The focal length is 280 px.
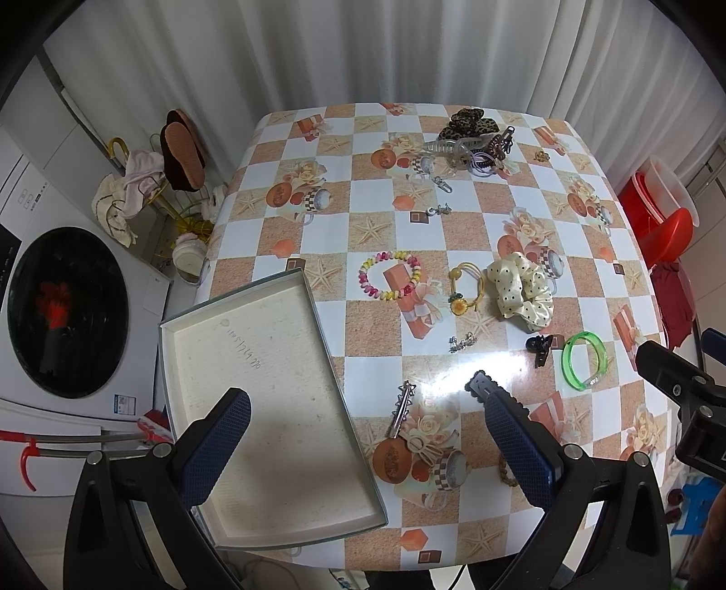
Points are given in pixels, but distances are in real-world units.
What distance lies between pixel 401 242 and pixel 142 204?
0.730 m

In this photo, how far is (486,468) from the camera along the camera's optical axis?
256 millimetres

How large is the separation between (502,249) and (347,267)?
210 millimetres

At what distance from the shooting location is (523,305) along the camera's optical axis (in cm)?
29.6

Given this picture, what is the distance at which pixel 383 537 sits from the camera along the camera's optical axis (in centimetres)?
23.7

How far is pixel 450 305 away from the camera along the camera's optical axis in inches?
12.71

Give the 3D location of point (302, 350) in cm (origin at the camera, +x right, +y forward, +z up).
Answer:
(-7.2, 31.0, -4.6)

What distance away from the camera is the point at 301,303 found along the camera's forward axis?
1.078 feet

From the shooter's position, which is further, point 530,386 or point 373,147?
point 373,147

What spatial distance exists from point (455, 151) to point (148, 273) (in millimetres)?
1087

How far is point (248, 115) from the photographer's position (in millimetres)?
649

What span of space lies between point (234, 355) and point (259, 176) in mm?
303

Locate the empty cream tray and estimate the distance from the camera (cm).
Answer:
[267, 395], 29.2 cm

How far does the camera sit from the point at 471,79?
1.681 feet

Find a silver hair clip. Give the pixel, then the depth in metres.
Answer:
[401,409], 0.285 metres

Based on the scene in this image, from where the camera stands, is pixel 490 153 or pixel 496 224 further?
pixel 490 153

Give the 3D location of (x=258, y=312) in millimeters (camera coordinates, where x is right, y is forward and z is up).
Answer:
(-131, 326, -3)

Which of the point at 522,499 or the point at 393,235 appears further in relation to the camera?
the point at 393,235

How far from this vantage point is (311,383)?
297 millimetres

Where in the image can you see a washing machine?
(63, 313)
